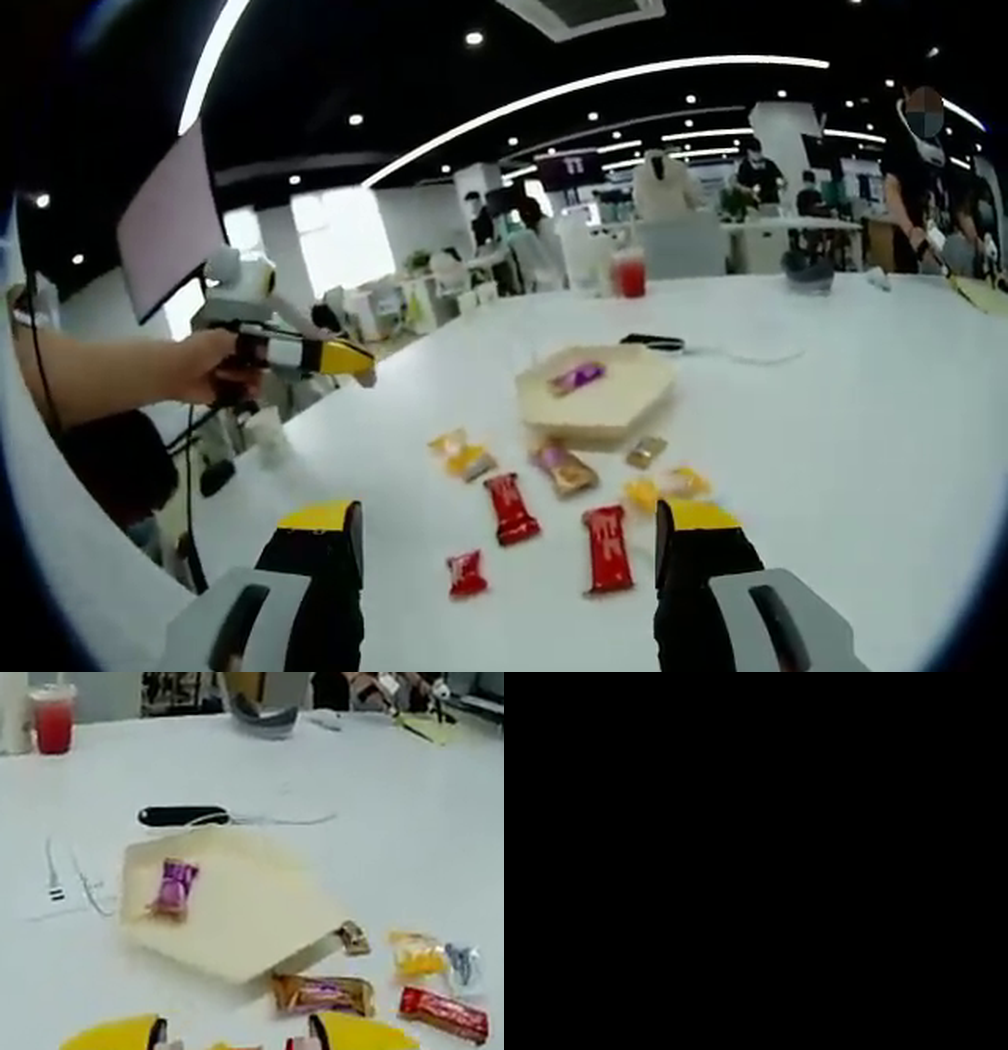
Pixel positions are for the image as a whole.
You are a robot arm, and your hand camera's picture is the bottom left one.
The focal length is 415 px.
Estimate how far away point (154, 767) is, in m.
0.713
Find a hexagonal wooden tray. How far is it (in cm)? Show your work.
Location: (246, 923)
Opposite edges: (124, 867), (330, 936)
Size in the image = √((330 - 124)² + (936 - 867)²) = 217 px
Actual size ≈ 20.3 cm
Depth = focal length · actual size / size in the image = 415 · 20.3 / 217 = 38.8 cm
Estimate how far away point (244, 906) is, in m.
0.398
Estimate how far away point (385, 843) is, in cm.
56.6
